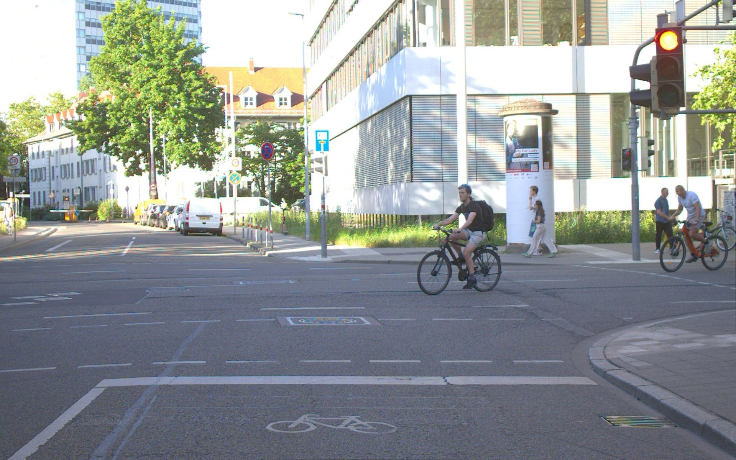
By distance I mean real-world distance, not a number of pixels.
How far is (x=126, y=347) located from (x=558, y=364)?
4.69 metres

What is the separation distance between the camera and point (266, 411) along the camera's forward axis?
9.75 m

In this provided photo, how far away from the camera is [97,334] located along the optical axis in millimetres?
15589

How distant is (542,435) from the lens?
29.6 ft

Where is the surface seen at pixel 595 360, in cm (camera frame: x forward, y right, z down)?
(1318, 231, 134)

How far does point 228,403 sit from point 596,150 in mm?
38842

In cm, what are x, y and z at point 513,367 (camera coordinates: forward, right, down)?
(1252, 141, 135)

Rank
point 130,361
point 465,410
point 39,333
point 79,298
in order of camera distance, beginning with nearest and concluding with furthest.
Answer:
1. point 465,410
2. point 130,361
3. point 39,333
4. point 79,298

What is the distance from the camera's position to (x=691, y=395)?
10.3 meters

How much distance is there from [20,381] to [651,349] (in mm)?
6375

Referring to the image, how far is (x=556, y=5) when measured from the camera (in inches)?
2088

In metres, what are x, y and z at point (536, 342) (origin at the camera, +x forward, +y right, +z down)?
(14.61, 1.90, 1.29)

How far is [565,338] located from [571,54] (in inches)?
1326

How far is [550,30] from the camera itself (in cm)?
4751

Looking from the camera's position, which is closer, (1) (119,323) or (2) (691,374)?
(2) (691,374)

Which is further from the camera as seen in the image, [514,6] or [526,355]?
[514,6]

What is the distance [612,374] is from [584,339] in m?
3.05

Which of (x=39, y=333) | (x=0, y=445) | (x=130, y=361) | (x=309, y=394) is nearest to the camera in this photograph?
(x=0, y=445)

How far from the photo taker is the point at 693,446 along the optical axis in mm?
8638

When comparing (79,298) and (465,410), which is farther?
(79,298)

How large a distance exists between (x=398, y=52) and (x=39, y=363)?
139 ft

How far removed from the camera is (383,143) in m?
58.6

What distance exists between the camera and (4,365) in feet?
43.2
